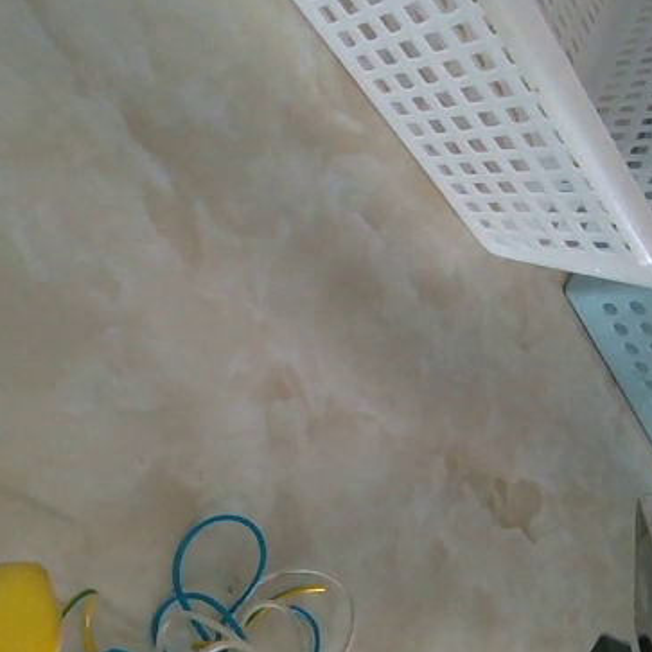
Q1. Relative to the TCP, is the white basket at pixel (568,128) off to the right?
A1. Yes.

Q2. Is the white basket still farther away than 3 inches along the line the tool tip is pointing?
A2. Yes.

